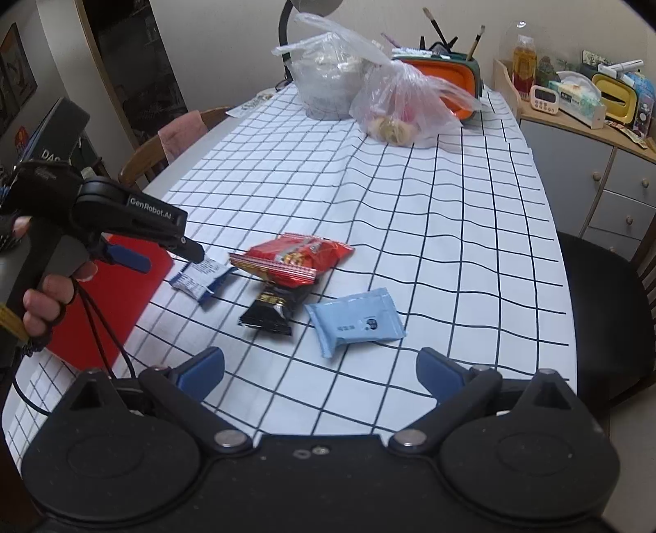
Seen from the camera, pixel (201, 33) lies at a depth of 819 mm.
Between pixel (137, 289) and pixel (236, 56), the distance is 1011 mm.
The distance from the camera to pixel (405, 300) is 300 mm.
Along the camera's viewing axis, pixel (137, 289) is 340 mm out.
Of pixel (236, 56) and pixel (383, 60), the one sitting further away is pixel (236, 56).
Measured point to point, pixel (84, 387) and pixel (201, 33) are 1299 mm apart.
